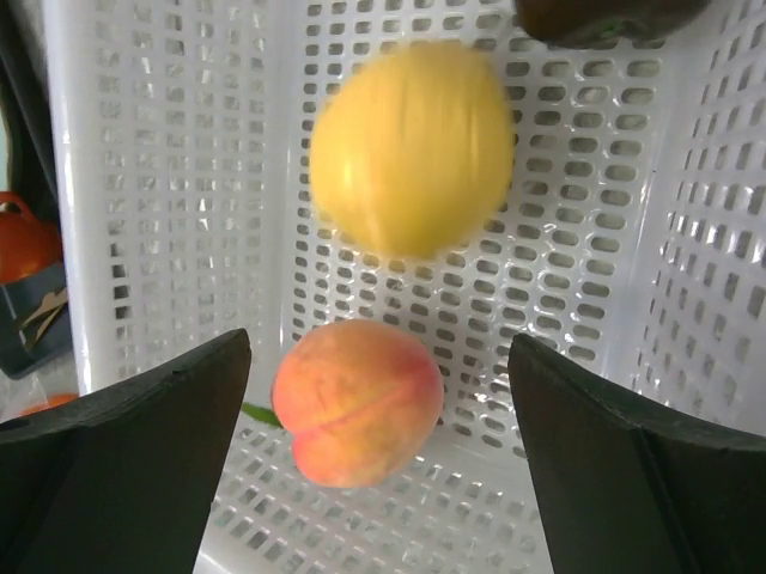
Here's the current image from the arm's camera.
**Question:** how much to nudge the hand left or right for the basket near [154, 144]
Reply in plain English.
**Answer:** For the fingers to line up with the basket near [154, 144], the hand should shift 4.2 inches left.

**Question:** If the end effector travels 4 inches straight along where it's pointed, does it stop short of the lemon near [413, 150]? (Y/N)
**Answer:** N

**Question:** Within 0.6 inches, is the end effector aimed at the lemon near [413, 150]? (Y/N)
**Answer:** N

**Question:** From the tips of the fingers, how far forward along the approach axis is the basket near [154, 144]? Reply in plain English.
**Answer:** The fingertips would draw even with the basket near [154, 144] after a forward move of 4.3 inches.

